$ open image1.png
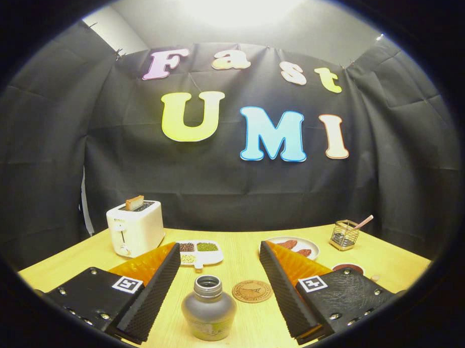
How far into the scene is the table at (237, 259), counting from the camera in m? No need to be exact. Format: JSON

{"result_m": 0.38}

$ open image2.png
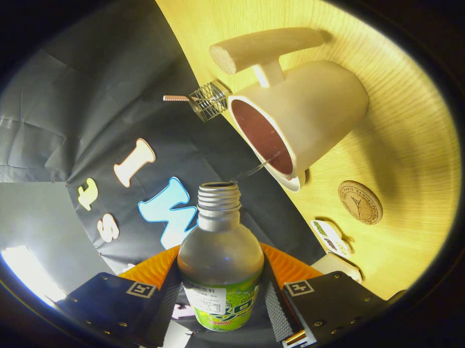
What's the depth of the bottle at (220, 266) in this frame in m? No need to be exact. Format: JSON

{"result_m": 0.09}

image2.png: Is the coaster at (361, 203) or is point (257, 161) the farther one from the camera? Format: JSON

{"result": "point (257, 161)"}

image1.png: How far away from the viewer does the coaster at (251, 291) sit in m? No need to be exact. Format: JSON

{"result_m": 0.24}

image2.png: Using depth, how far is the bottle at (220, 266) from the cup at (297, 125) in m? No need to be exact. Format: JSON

{"result_m": 0.10}

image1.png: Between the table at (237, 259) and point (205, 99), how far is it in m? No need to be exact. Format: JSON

{"result_m": 0.75}

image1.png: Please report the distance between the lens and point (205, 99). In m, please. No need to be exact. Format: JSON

{"result_m": 0.69}

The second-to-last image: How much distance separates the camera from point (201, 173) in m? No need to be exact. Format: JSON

{"result_m": 0.68}

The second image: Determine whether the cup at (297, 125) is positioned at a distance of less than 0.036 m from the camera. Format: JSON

{"result": false}

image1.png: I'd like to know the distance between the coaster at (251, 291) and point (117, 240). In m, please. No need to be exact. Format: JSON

{"result_m": 0.37}

